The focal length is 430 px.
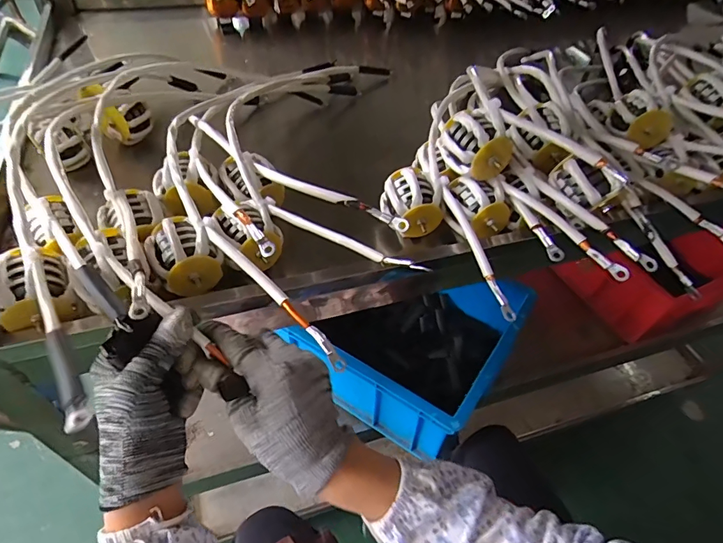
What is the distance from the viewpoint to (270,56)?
0.737 m

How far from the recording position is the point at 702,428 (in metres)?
1.426

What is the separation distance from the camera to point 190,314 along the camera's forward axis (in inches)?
11.96

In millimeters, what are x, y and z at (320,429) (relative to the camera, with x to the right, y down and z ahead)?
(-29, 109, 295)

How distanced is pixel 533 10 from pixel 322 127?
1.422 feet

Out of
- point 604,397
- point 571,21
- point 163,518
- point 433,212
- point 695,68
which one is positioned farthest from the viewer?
point 604,397

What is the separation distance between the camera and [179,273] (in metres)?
0.346

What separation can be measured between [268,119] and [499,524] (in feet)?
1.770

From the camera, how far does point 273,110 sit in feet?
1.993

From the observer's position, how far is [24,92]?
0.435m

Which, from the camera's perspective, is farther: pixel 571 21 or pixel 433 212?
pixel 571 21

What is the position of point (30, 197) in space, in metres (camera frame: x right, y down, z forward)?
(-0.280, -0.062, 0.362)

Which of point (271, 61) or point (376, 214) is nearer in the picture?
point (376, 214)

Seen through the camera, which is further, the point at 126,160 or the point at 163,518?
the point at 126,160

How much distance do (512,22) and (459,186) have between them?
0.530m

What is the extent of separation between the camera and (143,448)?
0.274 metres

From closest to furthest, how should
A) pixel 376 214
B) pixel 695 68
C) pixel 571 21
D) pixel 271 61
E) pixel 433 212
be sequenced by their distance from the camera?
pixel 376 214
pixel 433 212
pixel 695 68
pixel 271 61
pixel 571 21

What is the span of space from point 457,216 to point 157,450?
1.037ft

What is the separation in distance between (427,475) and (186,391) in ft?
0.615

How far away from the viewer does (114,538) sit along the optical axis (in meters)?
0.258

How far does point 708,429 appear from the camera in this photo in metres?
1.438

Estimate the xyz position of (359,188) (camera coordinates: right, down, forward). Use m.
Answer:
(-0.003, -0.098, 0.519)

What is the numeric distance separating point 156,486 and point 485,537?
0.228 metres
